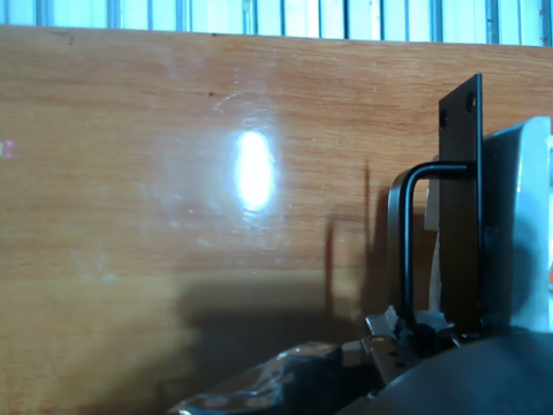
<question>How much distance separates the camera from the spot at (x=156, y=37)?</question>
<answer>About 14.2 inches</answer>
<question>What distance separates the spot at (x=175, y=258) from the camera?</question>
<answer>About 14.1 inches</answer>
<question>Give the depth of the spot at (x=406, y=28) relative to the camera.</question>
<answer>About 14.9 inches</answer>
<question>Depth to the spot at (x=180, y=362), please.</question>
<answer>About 14.0 inches</answer>
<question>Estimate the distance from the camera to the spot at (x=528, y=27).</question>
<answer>About 15.3 inches</answer>
